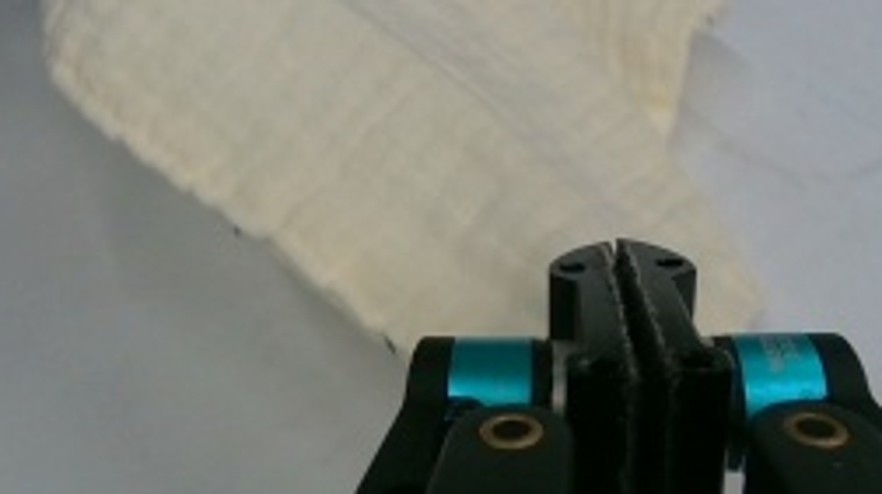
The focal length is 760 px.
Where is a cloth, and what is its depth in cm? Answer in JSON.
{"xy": [383, 71], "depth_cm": 16.2}
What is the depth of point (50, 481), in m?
0.169
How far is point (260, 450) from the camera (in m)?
0.170
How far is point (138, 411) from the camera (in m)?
0.178
